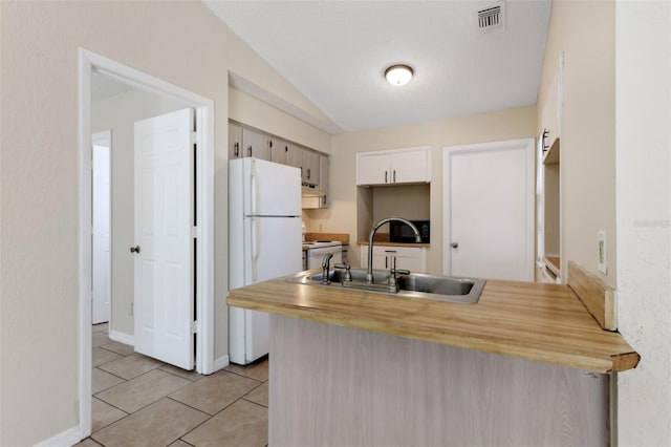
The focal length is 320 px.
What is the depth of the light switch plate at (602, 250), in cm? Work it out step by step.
Endpoints: (602, 230), (602, 274)
True size: about 13.2 cm
Apparent size = 274 - 230 = 44 px
Distance = focal length * true size / apparent size = 320 * 13.2 / 44 = 96.0 cm
